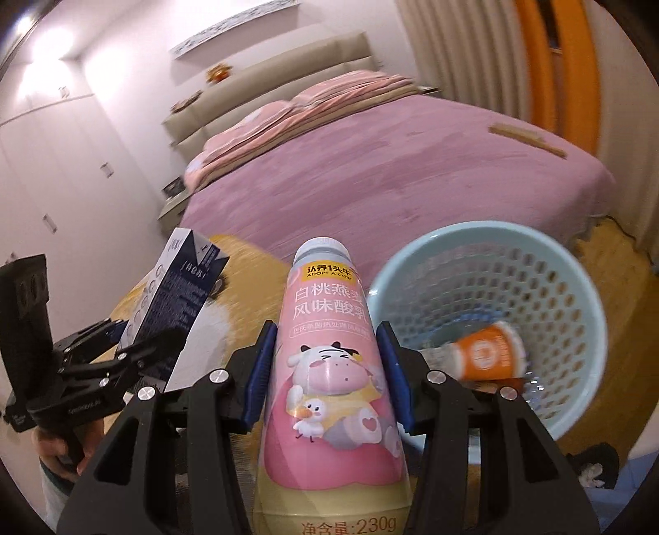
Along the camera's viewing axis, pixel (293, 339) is 10 cm out.
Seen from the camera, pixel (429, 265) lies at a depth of 30 cm.
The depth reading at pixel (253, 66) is 152 cm.
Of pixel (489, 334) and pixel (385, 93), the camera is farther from pixel (385, 93).
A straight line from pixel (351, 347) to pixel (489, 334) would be 30 cm long.
